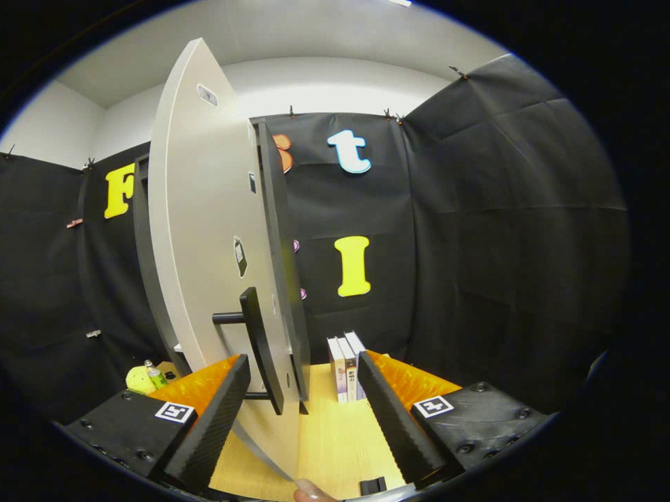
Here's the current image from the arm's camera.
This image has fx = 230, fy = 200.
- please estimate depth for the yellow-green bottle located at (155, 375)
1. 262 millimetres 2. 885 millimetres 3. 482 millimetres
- 3.
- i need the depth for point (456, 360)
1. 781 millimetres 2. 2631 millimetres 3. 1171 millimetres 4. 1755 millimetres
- 1.
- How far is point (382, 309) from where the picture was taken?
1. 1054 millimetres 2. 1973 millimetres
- 1.
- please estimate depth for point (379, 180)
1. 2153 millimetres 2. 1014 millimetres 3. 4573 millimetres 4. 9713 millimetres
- 2.
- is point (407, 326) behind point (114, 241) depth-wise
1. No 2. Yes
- 2.
